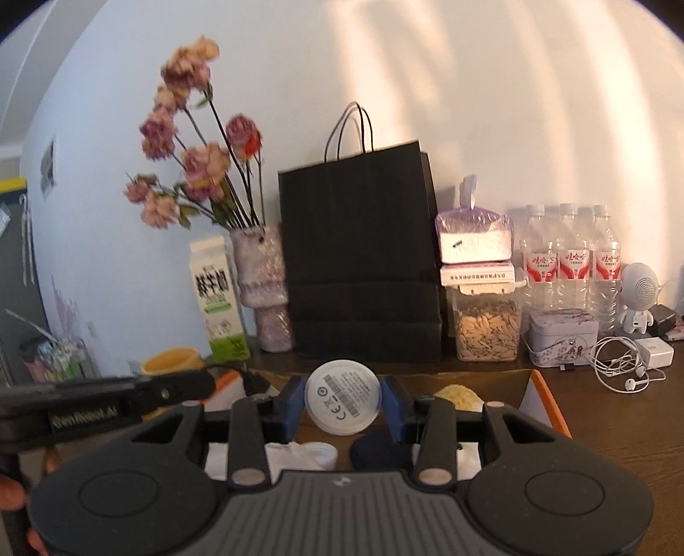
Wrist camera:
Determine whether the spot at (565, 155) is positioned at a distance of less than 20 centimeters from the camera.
Nope

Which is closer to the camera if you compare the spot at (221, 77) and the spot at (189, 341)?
The spot at (221, 77)

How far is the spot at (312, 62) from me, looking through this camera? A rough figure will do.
51 centimeters

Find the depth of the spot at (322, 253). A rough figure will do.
51 centimeters

